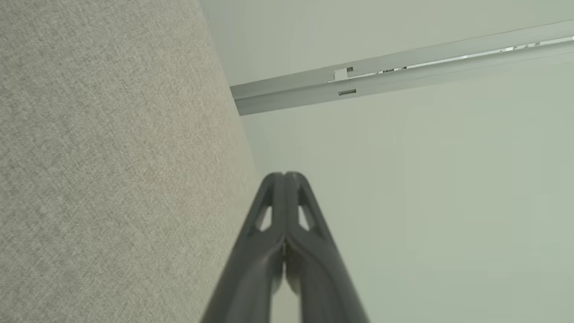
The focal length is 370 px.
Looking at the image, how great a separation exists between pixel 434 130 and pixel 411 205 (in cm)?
20.0

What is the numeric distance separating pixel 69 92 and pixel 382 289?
102.1 centimetres

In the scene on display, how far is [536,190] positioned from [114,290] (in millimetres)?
883

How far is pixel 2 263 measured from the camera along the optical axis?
13.5cm

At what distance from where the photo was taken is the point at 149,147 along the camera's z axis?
23.4cm

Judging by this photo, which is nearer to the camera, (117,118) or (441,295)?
(117,118)

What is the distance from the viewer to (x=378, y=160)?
80.9 centimetres

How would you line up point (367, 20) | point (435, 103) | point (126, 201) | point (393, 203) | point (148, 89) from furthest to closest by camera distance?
point (393, 203) > point (435, 103) > point (367, 20) > point (148, 89) > point (126, 201)

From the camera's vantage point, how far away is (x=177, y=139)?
269 millimetres

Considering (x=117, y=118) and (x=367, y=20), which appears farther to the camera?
(x=367, y=20)

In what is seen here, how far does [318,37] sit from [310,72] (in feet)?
0.226

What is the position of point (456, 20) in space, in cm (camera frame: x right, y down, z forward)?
(29.0, -24.1, 62.9)

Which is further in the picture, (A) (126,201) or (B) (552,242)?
(B) (552,242)

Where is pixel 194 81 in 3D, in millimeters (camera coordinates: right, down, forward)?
(-80, -71, 318)

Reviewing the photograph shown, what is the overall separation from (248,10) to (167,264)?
0.542 metres

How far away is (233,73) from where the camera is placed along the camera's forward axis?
73.0 centimetres

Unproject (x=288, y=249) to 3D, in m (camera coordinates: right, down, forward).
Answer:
(0.000, 0.018, 0.074)

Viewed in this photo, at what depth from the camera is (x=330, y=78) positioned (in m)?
0.718

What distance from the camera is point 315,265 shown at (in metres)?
0.069

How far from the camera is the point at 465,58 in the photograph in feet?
2.197

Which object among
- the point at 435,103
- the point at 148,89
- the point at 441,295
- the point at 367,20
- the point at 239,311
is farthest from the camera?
the point at 441,295

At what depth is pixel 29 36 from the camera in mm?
158

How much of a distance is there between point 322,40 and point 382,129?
226 millimetres
